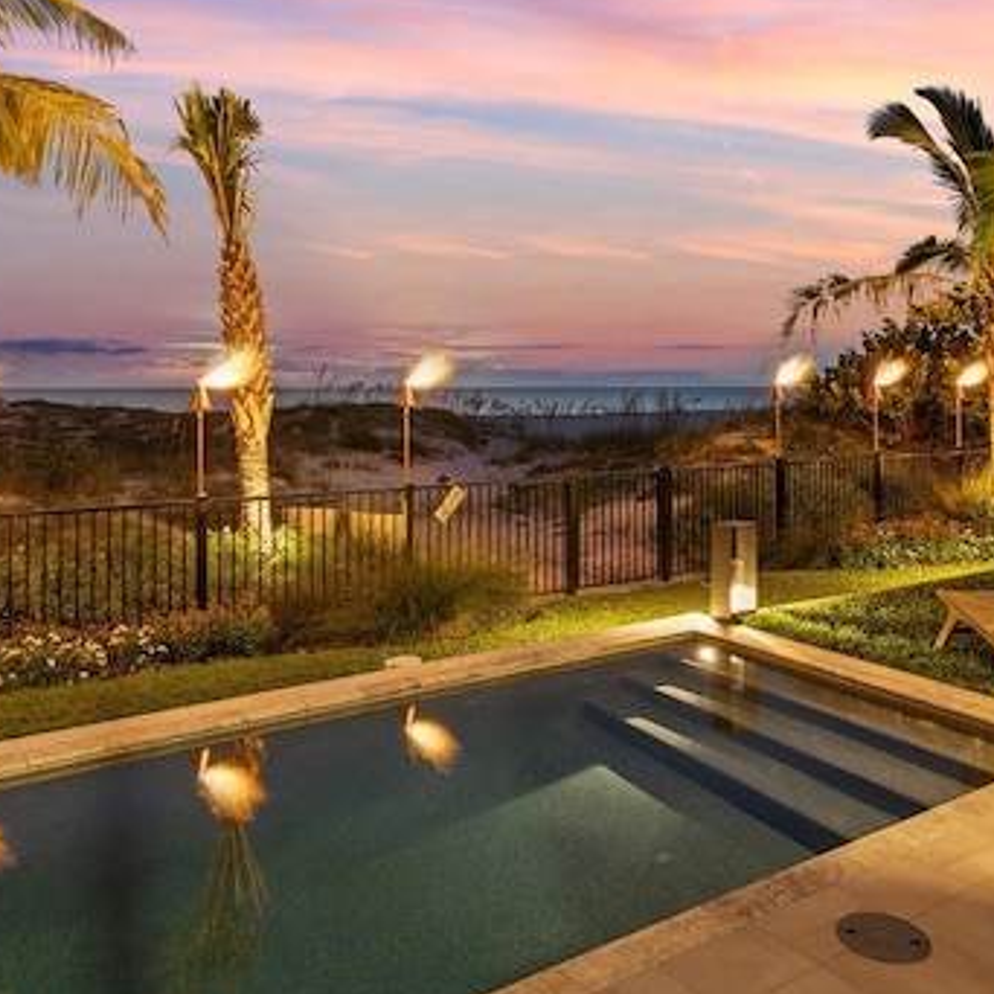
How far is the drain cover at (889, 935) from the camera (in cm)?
336.9
